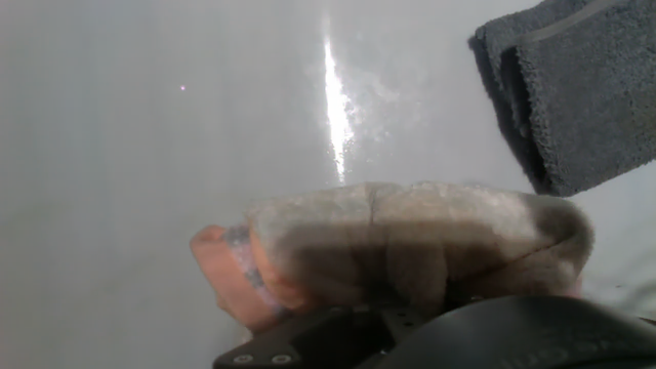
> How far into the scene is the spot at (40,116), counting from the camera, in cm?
The spot at (40,116) sits about 31.5 centimetres away.
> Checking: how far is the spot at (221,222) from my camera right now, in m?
Roughly 0.318 metres.
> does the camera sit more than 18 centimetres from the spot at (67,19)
yes
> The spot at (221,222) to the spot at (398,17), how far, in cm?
They're about 18.4 centimetres apart.
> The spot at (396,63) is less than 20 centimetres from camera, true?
no
